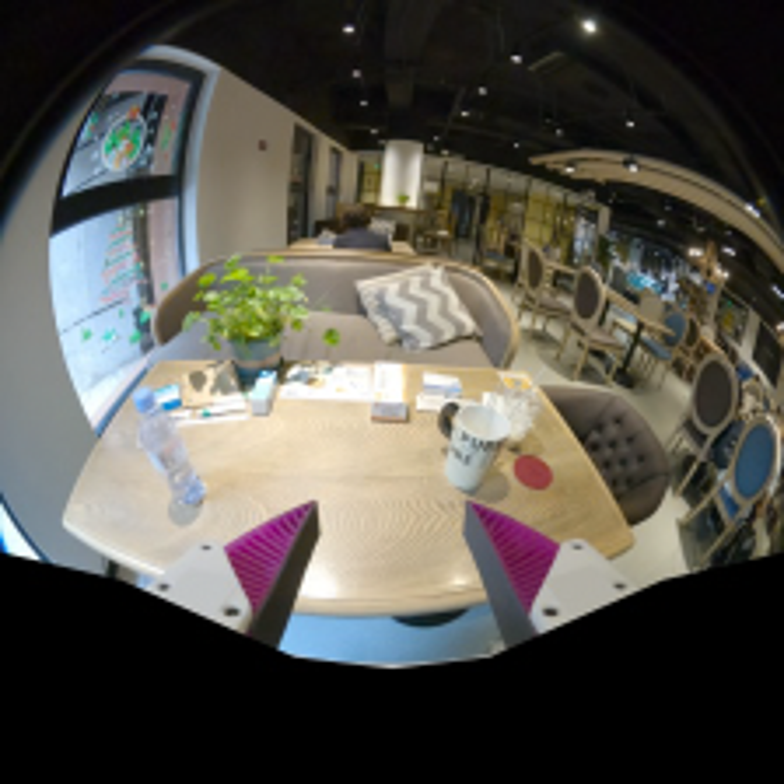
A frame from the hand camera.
<question>Of the two, the grey sofa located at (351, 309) and the white cup, which one is farther back? Reply in plain English.</question>
<answer>As for the grey sofa and the white cup, the farther away is the grey sofa.</answer>
<question>I'd like to know the distance between the zigzag-patterned cushion located at (418, 306) and the grey armchair located at (617, 442). Measure in millimeters. Reply in plain English.</question>
<answer>The segment joining the zigzag-patterned cushion and the grey armchair has a length of 1055 millimeters.</answer>
<question>Taking depth into account, what's the distance between the white cup located at (477, 446) and the grey sofa? Measure in millimeters. Reply in plain English.</question>
<answer>The white cup and the grey sofa are 1364 millimeters apart.</answer>
<question>Tell me the distance between the camera and the potted green plant. Measure in millimeters. Reply in plain English.</question>
<answer>The depth of the potted green plant is 596 millimeters.</answer>
<question>I'm wondering how far the potted green plant located at (253, 309) is from the round wooden table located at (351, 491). Measure in millimeters. Reply in plain English.</question>
<answer>The Euclidean distance from the round wooden table to the potted green plant measures 428 millimeters.</answer>
